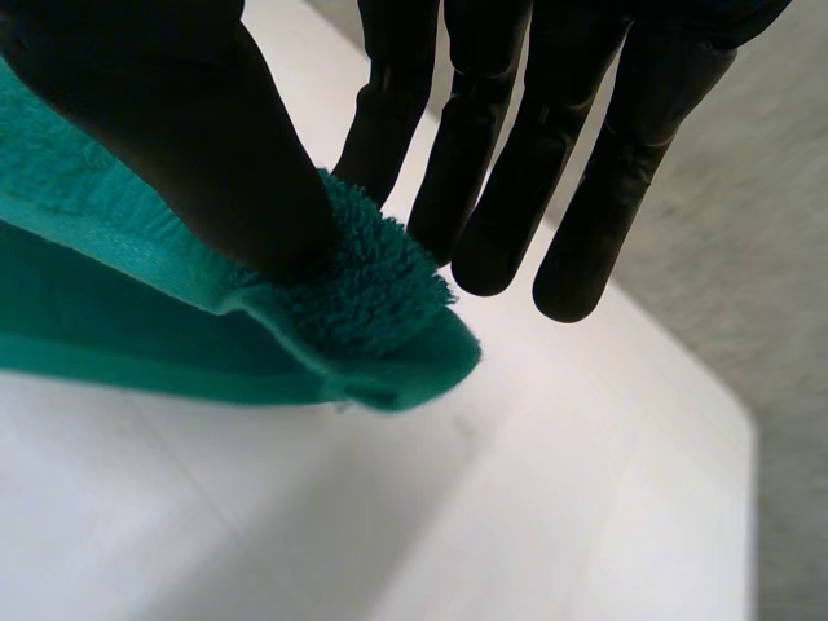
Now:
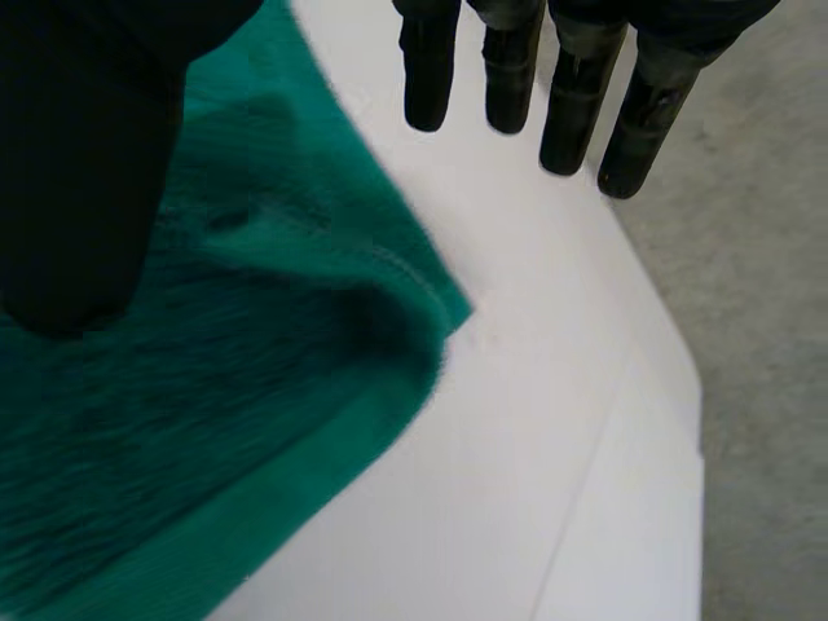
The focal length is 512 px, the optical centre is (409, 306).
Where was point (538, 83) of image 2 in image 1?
hidden
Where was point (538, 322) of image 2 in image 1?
[535, 422]
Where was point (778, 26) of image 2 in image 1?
[699, 116]
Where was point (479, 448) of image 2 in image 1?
[484, 537]
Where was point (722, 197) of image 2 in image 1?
[709, 255]
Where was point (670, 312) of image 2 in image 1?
[703, 363]
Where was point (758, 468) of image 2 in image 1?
out of view
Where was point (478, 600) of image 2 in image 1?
out of view
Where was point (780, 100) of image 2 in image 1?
[726, 168]
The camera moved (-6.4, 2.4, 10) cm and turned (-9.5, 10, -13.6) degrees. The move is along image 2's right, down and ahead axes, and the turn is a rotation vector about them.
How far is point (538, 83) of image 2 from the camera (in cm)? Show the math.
Match in image 1: hidden, so can't triangulate
Estimated depth ~ 55.3 cm
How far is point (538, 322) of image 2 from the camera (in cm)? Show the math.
Match in image 1: (535, 422)
Lens distortion: small
With the camera's turn undone = (535, 422) rotated by (9.5, -10, 13.6) degrees = (423, 349)
Disparity in x = 423 - 538 = -115 px
Pixels from centre = 423 - 409 = 14 px
Depth = (focal length * move right - pixels from centre * move ahead) / disparity = (512 * (-6.4) - 14 * 10) / (-115) = (-3276.8 - 140) / (-115) = -3416.8 / (-115) = 29.7 cm
